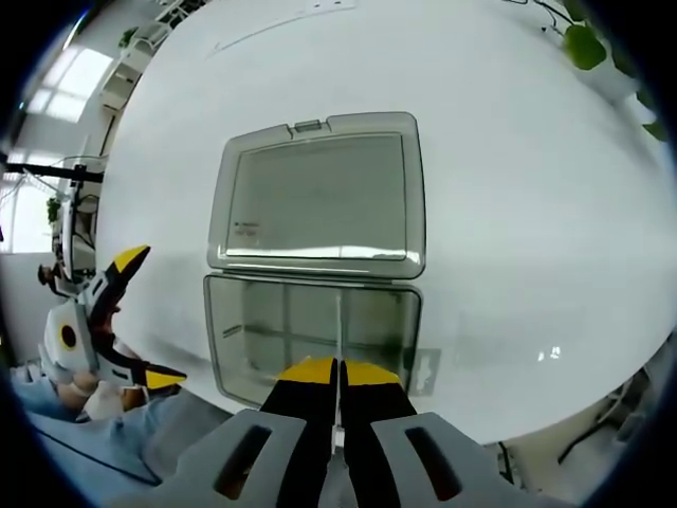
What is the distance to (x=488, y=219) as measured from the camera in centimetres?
14.7

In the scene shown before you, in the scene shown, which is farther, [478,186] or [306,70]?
[306,70]

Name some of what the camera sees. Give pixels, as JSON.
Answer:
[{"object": "clear divider", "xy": [339, 323]}]

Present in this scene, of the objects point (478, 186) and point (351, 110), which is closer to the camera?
point (478, 186)

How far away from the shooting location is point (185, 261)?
0.741ft

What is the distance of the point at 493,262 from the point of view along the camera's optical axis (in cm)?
14.7

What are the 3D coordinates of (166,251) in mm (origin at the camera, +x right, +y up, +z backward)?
(-232, 11, -237)

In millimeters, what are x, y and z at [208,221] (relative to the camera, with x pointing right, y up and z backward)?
(-142, 41, -214)

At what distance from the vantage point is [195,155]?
22.1 centimetres

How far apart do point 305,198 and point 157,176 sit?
0.944ft

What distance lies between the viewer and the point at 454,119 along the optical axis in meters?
0.15

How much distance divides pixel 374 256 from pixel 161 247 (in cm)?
28.9

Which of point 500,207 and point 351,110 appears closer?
point 500,207

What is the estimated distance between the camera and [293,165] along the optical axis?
6.30 inches

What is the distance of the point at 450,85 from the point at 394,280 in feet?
0.64

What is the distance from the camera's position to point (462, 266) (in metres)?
0.15

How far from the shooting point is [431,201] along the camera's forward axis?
0.16 metres

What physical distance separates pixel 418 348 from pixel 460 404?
0.263ft
